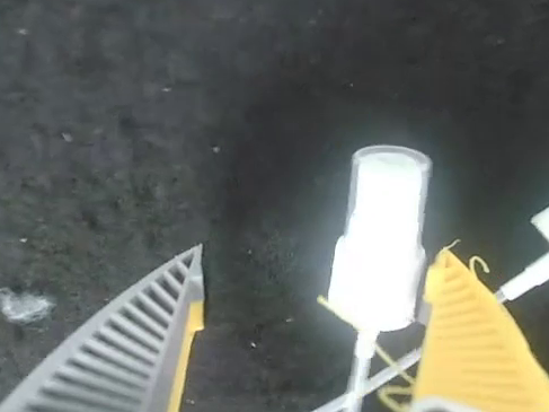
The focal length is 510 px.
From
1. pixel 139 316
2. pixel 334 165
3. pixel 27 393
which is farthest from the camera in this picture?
pixel 334 165

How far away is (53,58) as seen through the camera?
0.114 meters

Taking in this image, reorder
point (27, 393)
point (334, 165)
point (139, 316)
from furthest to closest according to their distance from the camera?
1. point (334, 165)
2. point (139, 316)
3. point (27, 393)

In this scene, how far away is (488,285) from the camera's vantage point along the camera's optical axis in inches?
5.69

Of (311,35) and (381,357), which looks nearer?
(311,35)

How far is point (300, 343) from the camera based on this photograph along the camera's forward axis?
15.2cm

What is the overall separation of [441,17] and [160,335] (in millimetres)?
89

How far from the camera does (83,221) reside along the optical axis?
0.433ft

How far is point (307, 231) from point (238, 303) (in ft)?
0.096

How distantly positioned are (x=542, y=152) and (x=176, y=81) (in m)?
0.091

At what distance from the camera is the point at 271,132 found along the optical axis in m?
0.123

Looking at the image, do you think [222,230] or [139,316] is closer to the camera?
[139,316]

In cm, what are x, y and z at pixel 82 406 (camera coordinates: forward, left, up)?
(8.1, 3.0, -3.1)

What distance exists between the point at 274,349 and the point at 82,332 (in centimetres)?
6.8

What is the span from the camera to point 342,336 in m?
0.151

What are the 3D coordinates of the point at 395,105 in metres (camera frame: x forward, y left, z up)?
(0.121, -0.029, 0.024)

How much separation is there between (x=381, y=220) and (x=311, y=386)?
0.231 feet

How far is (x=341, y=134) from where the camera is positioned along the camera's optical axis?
0.407 ft

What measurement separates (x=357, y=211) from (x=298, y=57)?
37 mm

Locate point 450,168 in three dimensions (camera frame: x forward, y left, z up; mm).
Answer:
(129, -44, 9)

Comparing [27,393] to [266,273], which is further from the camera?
[266,273]

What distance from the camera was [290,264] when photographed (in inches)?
5.50

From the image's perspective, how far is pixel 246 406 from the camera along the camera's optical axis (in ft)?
0.532
